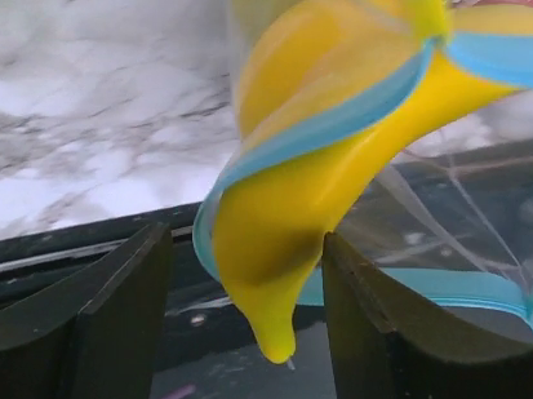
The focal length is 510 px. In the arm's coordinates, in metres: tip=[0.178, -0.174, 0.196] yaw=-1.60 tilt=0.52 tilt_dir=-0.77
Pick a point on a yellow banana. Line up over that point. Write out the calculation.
Yellow banana: at (300, 211)
Where the gripper would land: (238, 236)
Gap right in the image ~ 0.017 m
Gap up in the image ~ 0.009 m
Image right, in the arm's axes = (cos(yaw), sin(yaw)) = (cos(-1.60), sin(-1.60)) = (-0.029, -1.000)
Image up, in the arm's axes = (-sin(yaw), cos(yaw)) = (1.000, -0.029)
Move = gap right * image right + gap up * image up = 0.017 * (-0.029, -1.000) + 0.009 * (1.000, -0.029) = (0.009, -0.017) m
New position = tip + move = (0.178, -0.174) + (0.009, -0.017) = (0.187, -0.191) m
Length of the move = sqrt(0.009**2 + (-0.017)**2) = 0.019 m
Lined up already (within 0.02 m)? 0.019 < 0.02, so yes
